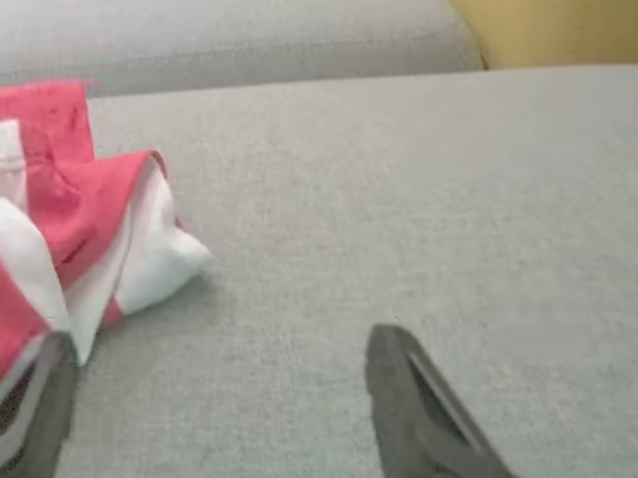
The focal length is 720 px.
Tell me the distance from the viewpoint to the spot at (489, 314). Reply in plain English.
The spot at (489, 314) lies at roughly 24 cm from the camera.

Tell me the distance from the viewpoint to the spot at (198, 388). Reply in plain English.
The spot at (198, 388) lies at roughly 21 cm from the camera.

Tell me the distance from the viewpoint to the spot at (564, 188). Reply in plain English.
The spot at (564, 188) lies at roughly 32 cm from the camera.

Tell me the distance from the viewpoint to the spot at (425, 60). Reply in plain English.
The spot at (425, 60) lies at roughly 68 cm from the camera.

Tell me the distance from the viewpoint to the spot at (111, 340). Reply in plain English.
The spot at (111, 340) lies at roughly 22 cm from the camera.

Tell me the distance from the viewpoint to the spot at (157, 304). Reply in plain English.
The spot at (157, 304) lies at roughly 24 cm from the camera.

